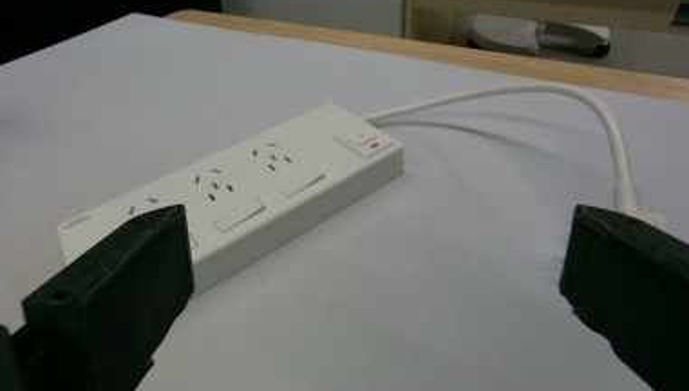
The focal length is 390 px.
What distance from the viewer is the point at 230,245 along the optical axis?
217 mm

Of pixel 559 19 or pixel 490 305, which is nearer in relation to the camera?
pixel 490 305

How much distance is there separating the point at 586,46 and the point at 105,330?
208.1cm

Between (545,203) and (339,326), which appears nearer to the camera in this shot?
(339,326)

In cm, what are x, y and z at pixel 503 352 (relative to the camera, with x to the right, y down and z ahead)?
(7.5, 7.4, 18.6)

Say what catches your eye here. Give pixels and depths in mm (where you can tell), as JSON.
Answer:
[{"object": "cable", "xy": [534, 91]}, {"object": "strip", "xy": [245, 187], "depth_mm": 249}]

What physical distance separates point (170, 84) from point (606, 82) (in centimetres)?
45.5

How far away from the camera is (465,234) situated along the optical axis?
0.789 ft

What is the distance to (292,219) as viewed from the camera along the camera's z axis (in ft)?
0.780

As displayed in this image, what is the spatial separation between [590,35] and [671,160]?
173.6cm

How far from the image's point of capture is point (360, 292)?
0.705 feet

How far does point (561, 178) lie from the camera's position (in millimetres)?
272

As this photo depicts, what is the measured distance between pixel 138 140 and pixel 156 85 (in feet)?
0.352

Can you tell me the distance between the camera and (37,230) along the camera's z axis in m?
0.267

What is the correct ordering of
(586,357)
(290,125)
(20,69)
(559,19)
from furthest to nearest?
(559,19)
(20,69)
(290,125)
(586,357)

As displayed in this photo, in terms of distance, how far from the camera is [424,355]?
187 millimetres

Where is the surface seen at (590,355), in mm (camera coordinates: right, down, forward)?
(113, 74, 182)

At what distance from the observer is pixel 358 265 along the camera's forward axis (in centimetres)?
22.9
